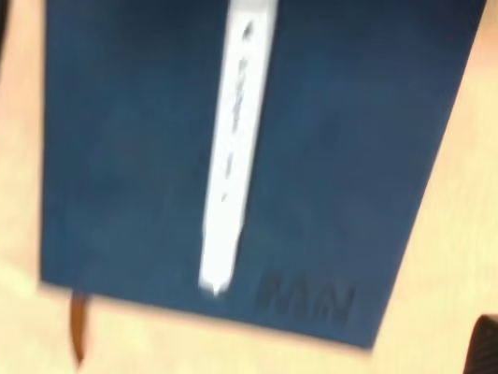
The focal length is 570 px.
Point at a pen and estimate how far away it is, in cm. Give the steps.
Pixel: (235, 141)
Edge pixels: (213, 142), (254, 148)
Size in pixels = sqrt((254 - 213)**2 + (148 - 142)**2) = 41 px
Actual size ~ 1.6 cm
Depth = focal length * actual size / size in pixels = 570 * 1.6 / 41 = 22.2 cm
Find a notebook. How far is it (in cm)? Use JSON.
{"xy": [124, 167], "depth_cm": 23.5}
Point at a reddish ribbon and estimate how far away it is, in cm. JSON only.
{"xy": [77, 330], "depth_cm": 28.6}
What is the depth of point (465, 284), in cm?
25.3
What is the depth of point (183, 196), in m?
0.237
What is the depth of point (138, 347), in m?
0.287
